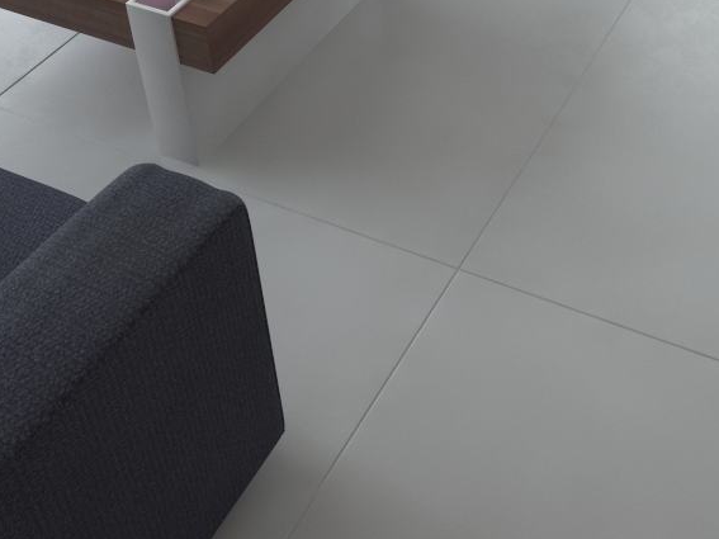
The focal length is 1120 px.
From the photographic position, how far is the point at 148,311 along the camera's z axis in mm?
1242

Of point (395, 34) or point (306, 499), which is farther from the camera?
point (395, 34)

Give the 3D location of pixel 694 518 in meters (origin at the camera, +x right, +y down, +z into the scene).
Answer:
(0.46, 0.34, 1.57)

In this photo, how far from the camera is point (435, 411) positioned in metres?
1.72

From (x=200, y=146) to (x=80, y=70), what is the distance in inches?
17.0

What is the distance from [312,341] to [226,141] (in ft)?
1.76

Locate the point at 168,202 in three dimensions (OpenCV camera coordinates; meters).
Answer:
(-0.22, -0.08, 1.34)

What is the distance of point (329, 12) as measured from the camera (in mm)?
2375

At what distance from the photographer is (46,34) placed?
247cm

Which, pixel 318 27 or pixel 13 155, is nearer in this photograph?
pixel 13 155

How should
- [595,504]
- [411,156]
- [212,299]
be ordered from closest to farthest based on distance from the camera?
1. [212,299]
2. [595,504]
3. [411,156]

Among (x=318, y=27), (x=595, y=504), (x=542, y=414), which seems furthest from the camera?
(x=318, y=27)

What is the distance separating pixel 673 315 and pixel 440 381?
398 millimetres

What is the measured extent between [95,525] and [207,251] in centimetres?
31

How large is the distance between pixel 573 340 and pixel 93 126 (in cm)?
105

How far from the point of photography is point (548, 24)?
2.38m

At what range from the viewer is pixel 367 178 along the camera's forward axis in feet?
6.83

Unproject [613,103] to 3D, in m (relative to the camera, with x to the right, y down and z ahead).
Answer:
(0.51, -0.33, 2.19)

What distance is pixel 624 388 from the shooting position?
173cm

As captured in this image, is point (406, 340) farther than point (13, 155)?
No

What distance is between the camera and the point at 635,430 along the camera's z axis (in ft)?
5.50

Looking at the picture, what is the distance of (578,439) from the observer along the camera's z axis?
1673 millimetres

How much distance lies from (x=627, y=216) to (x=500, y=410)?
1.55 feet
